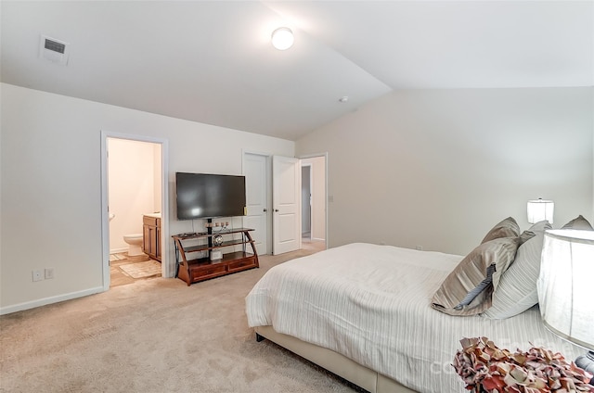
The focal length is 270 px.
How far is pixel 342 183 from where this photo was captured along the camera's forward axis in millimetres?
4961

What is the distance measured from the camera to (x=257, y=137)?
5117mm

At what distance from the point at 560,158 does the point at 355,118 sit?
2.77 m

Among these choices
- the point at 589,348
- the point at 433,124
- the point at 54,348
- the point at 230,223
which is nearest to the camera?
the point at 589,348

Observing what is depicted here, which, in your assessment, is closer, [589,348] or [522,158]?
[589,348]

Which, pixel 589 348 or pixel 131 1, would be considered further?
pixel 131 1

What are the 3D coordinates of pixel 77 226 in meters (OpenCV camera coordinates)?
(-2.60, 0.36, 3.20)

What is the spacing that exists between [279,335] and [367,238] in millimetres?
2986

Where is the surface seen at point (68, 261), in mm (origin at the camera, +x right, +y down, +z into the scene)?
(-2666, 762, 3150)

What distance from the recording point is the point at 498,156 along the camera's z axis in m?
3.48

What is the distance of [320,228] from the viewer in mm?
7262

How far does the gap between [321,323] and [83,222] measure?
124 inches

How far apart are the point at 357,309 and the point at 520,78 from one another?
10.2ft

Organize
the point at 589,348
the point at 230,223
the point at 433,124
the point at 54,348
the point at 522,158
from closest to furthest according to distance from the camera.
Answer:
the point at 589,348 → the point at 54,348 → the point at 522,158 → the point at 433,124 → the point at 230,223

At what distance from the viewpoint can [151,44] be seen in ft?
8.52

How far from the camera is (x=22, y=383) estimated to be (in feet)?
5.77

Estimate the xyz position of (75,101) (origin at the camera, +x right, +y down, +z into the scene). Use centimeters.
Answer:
(-257, -110, 314)

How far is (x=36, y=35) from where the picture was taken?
7.50 feet

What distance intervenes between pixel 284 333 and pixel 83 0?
2929 millimetres

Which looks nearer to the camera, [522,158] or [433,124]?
[522,158]

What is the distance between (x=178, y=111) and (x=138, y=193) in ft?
9.37

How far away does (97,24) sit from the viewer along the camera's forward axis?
230 centimetres

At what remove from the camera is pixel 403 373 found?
1.39 m
